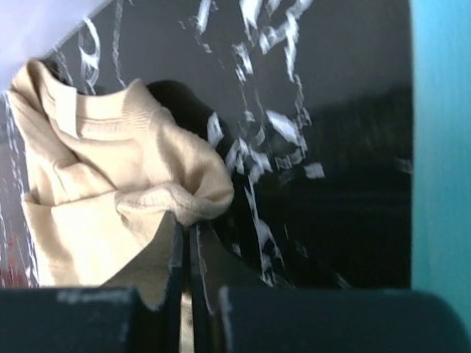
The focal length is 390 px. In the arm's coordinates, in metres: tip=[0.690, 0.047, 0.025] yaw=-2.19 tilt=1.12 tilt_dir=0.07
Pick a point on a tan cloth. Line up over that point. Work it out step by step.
Tan cloth: pixel (112, 163)
Spot straight below the gripper: (206, 211)
Offset right in the image ≈ -0.063 m
Offset up in the image ≈ 0.015 m
Image right, in the arm's axes = (cos(yaw), sin(yaw)) = (cos(-2.19), sin(-2.19)) = (-0.580, -0.814)
Image up, in the arm's axes = (-sin(yaw), cos(yaw)) = (0.814, -0.580)
Move = offset right · image right + offset up · image up = -0.063 · (-0.580, -0.814) + 0.015 · (0.814, -0.580) = (0.049, 0.043) m
Target = tip + move = (0.690, 0.047) + (0.049, 0.043) = (0.739, 0.090) m
Distance to move = √(0.049² + 0.043²) = 0.065 m
Lined up before moving (within 0.02 m)? 0.065 ≥ 0.02, so no
